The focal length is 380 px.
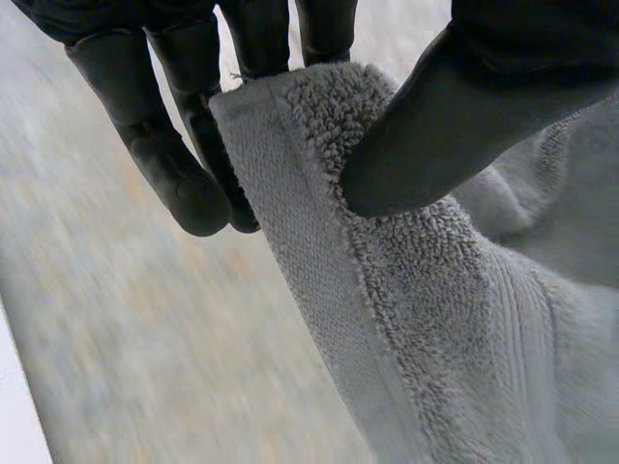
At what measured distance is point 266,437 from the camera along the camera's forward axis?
0.520 m

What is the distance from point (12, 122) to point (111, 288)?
0.311m

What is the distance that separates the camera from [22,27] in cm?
61.6

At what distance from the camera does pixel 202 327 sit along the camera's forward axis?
54.3cm

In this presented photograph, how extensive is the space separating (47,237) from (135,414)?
0.286 meters

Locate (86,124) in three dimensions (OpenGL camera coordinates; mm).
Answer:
(-352, 175, -592)

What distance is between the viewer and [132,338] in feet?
1.750

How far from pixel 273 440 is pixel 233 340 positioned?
0.478 ft

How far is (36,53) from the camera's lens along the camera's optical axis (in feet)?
2.002

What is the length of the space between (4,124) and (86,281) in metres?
0.286

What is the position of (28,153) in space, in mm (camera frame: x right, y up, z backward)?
(-432, 126, -577)

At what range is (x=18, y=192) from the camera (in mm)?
564

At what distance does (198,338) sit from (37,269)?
255mm

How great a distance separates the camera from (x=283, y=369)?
53.9 centimetres

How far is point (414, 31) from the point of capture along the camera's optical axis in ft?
2.178

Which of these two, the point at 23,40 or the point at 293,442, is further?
the point at 23,40

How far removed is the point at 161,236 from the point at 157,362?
0.181 metres

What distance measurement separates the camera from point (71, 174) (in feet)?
1.884

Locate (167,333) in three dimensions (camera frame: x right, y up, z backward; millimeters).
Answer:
(-203, -141, -538)
